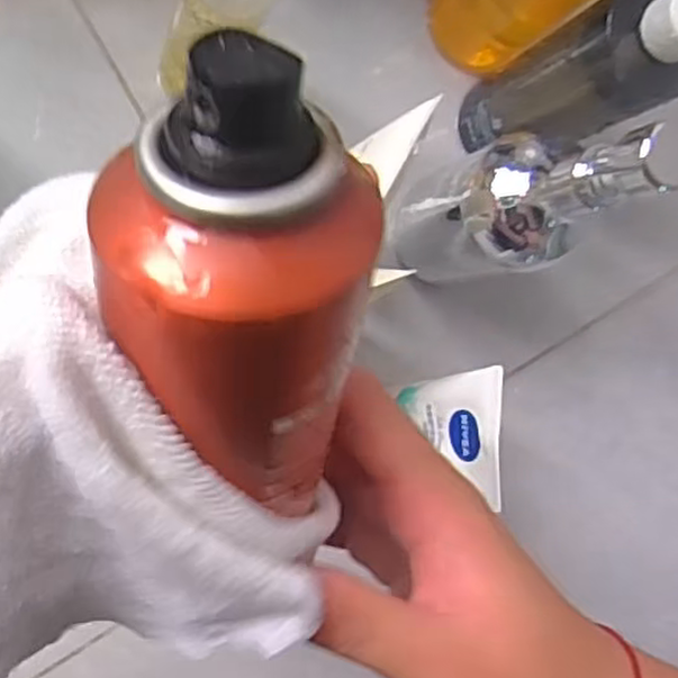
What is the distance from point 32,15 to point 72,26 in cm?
2.5

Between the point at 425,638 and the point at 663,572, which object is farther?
the point at 663,572

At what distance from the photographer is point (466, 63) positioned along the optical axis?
54.7 centimetres

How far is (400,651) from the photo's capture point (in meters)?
0.19

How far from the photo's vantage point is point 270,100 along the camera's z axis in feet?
0.37

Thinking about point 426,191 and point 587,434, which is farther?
point 587,434

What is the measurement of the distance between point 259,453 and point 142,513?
0.086 ft

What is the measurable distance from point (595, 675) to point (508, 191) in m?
0.27

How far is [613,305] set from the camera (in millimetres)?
587

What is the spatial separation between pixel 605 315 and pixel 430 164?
165 millimetres

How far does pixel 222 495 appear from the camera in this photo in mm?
145

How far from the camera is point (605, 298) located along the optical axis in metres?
0.59

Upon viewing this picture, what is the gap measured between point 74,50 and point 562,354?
0.39 meters

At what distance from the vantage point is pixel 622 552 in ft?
1.96

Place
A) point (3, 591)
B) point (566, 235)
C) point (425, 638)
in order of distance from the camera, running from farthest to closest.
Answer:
point (566, 235) > point (425, 638) > point (3, 591)

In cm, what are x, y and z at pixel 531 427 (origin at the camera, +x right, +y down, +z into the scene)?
(13.2, 6.7, 57.7)

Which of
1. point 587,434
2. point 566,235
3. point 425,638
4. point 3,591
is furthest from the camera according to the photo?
point 587,434

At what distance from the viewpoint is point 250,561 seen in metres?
0.15

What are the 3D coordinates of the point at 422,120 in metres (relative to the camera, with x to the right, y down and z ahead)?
(0.032, -0.091, 0.357)

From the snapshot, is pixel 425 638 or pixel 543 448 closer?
pixel 425 638

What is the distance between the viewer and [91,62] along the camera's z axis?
48.0 centimetres

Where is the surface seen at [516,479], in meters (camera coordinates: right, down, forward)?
(0.123, 0.104, 0.572)

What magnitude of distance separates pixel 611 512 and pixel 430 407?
0.22 metres
